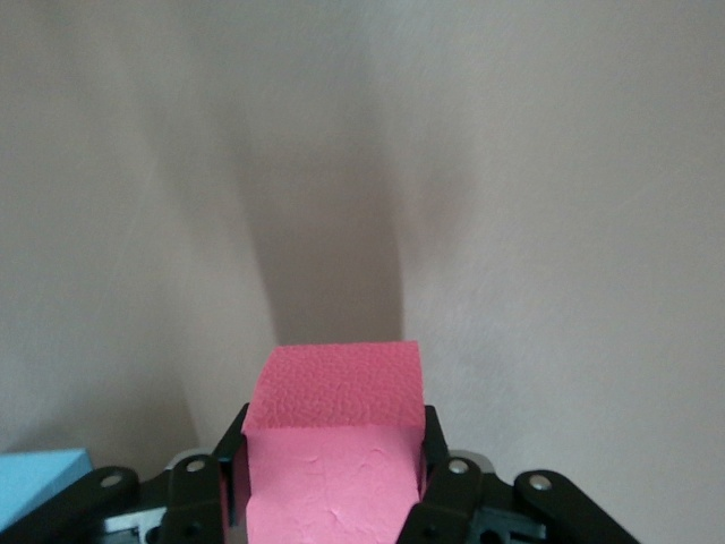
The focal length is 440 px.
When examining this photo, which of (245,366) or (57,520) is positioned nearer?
(57,520)

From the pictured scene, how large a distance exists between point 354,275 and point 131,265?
11.7cm

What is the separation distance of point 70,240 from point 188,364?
0.089 meters

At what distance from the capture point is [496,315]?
0.217 meters

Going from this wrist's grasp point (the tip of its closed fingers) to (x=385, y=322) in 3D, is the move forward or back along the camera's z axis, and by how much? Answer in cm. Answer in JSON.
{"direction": "forward", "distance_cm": 5.8}

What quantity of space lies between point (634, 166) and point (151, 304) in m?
0.245

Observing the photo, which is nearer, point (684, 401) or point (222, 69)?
point (222, 69)

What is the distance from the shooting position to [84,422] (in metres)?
0.259

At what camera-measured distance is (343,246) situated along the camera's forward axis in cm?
21.4

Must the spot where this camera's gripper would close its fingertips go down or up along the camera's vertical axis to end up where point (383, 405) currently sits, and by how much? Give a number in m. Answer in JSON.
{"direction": "up", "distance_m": 0.023}

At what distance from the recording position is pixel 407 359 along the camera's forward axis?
0.156m

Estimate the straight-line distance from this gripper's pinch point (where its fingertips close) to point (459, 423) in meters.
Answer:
0.095

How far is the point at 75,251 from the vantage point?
0.228 m

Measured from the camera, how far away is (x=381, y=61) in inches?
7.49

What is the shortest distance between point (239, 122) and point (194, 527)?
17.0 cm

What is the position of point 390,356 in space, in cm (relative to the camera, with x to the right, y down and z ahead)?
(0.9, 2.8, 15.7)

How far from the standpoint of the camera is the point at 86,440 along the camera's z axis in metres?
0.262

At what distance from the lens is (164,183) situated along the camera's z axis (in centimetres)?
21.4

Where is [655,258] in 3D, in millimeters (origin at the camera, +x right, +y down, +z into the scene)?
(135, -8, 203)

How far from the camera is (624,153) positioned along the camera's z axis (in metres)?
0.192

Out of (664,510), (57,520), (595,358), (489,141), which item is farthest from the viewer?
(664,510)

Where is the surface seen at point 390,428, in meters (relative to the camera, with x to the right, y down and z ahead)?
(0.007, 0.044, 0.127)

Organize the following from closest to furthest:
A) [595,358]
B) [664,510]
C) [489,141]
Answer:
[489,141]
[595,358]
[664,510]

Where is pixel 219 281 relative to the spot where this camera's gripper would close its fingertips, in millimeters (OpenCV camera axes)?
(-65, -60, 61)

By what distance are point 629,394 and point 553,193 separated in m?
0.113

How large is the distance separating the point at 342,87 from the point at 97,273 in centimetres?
15.9

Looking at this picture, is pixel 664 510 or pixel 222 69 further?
pixel 664 510
